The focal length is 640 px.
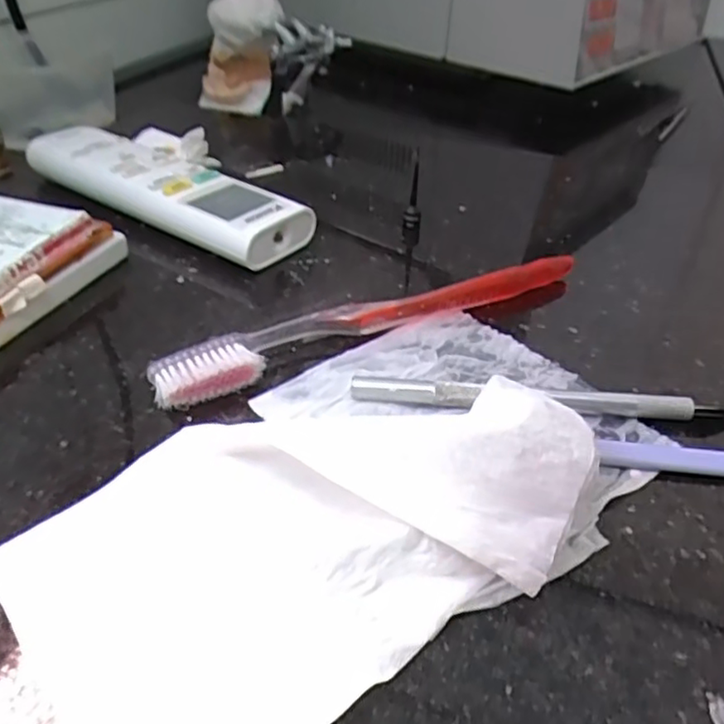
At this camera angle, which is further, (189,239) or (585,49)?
(585,49)

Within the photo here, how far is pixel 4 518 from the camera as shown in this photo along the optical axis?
180 mm

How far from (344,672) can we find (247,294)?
17.6cm

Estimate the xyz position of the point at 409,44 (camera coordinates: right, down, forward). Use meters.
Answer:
(0.052, -0.347, 0.703)

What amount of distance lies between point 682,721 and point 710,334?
170 mm

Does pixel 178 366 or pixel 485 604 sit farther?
pixel 178 366

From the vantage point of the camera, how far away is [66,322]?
0.259 metres

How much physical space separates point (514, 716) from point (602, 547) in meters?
0.055

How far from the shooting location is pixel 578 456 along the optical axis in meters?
0.170

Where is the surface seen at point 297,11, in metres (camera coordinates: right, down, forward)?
(-0.074, -0.406, 0.746)

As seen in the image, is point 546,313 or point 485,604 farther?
point 546,313

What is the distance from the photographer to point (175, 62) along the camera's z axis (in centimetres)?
69.8

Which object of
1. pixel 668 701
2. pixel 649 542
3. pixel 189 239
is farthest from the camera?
pixel 189 239

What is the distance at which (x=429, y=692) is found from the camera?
0.147 meters

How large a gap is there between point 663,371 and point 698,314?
0.170 ft

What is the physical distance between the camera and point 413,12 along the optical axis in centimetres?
65.1

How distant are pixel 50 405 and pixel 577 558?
17.5 centimetres

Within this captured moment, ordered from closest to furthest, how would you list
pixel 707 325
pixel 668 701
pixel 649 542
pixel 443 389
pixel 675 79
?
pixel 668 701
pixel 649 542
pixel 443 389
pixel 707 325
pixel 675 79

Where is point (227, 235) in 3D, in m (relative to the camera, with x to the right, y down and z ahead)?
(-0.061, -0.057, 0.290)

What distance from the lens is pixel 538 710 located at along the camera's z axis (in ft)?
0.473

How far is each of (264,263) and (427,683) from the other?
19.7 cm

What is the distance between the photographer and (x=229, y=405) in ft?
0.733

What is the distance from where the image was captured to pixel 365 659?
0.489ft
